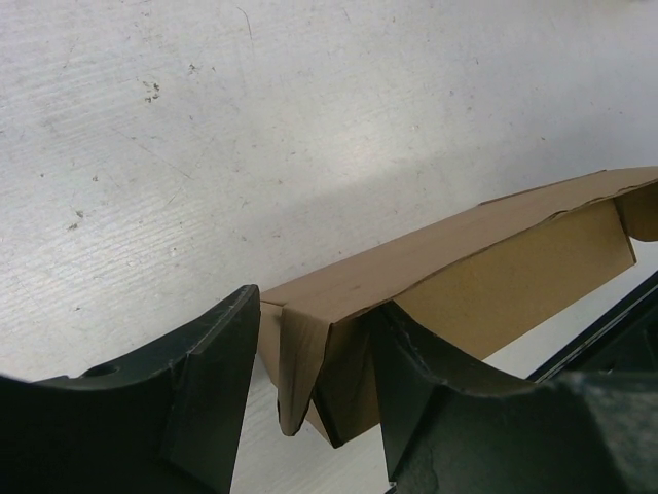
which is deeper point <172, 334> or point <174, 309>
point <174, 309>

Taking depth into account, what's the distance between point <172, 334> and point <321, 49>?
about 0.218m

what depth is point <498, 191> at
about 0.294m

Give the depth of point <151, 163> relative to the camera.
about 0.213m

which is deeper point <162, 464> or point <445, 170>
point <445, 170>

